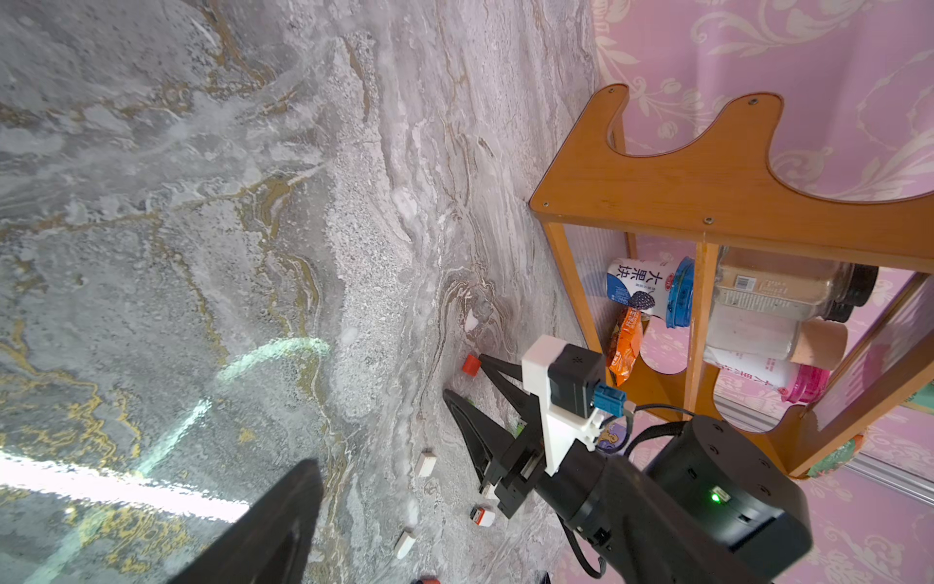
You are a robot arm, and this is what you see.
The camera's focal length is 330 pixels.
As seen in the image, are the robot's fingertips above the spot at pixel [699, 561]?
Yes.
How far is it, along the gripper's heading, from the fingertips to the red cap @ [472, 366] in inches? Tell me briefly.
7.7 in from the fingertips.
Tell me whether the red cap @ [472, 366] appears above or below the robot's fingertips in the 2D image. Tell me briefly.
The red cap @ [472, 366] appears above the robot's fingertips in the 2D image.
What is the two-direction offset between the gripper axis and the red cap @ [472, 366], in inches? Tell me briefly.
It's 0.4 in to the right and 4.9 in down.
